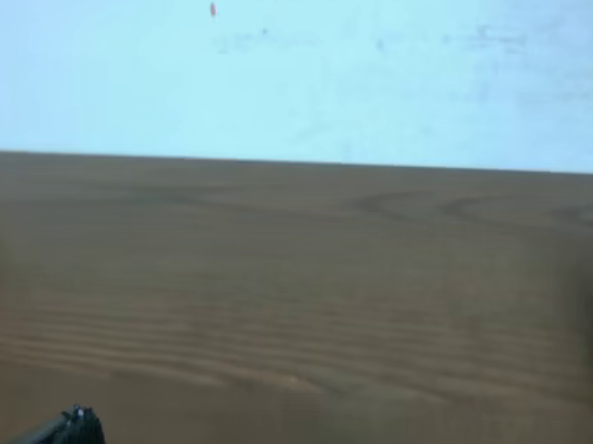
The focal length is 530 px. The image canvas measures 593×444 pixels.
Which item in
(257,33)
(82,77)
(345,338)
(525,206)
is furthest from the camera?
(82,77)

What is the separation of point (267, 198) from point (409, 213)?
0.147 m

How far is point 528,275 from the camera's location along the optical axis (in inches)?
16.15

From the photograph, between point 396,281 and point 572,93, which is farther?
point 572,93

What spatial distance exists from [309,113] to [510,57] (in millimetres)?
219

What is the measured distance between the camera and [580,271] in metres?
0.410

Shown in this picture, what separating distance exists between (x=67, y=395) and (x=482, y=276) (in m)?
0.306

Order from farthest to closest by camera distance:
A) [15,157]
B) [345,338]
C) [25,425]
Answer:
[15,157], [345,338], [25,425]

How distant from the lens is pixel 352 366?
0.335m

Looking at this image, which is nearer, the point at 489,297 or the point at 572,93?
the point at 489,297

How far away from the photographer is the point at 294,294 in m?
0.406

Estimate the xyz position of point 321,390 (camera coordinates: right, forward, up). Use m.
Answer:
(0.015, 0.319, -0.103)

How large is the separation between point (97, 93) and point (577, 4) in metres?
0.520

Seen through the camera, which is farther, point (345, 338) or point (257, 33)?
point (257, 33)

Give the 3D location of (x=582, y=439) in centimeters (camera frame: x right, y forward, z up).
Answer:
(15.8, 27.4, -12.1)

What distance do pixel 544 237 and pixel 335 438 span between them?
0.285 metres

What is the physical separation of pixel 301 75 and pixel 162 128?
17.9 cm

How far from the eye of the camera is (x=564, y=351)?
0.334 m

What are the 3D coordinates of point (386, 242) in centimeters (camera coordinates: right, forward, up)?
(8.0, 46.7, -1.8)

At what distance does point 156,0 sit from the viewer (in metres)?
0.570

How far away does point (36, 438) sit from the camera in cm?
8.0

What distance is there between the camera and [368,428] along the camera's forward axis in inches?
11.48

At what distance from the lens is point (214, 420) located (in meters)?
0.304
